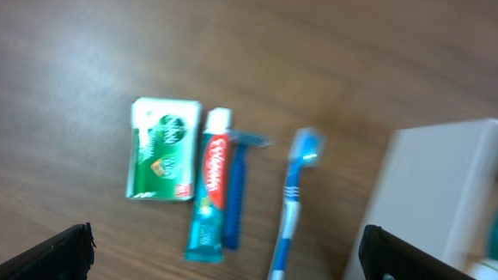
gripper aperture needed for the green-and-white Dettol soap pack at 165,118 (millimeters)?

About 55 mm, judging by the image.

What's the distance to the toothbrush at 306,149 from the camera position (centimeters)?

28.1 cm or so.

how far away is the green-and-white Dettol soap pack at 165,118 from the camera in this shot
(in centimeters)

It's about 24.7 cm away.

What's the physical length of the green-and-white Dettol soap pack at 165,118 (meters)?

0.089 m or so.

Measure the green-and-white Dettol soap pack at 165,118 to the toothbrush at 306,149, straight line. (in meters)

I'd say 0.142 m.

